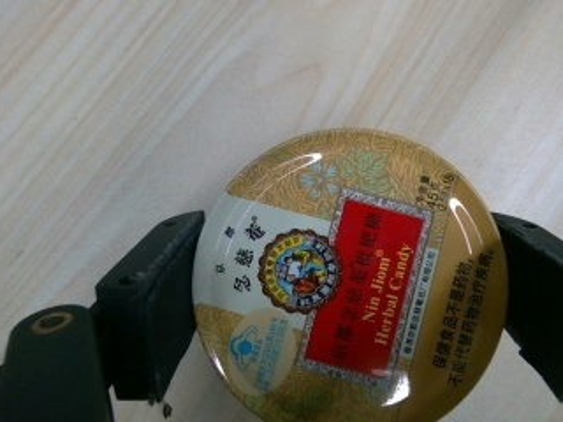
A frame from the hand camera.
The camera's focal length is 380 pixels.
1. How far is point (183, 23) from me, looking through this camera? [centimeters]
13.6 cm
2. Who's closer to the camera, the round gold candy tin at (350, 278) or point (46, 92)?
the round gold candy tin at (350, 278)
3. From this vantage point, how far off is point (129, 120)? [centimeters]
13.3 cm
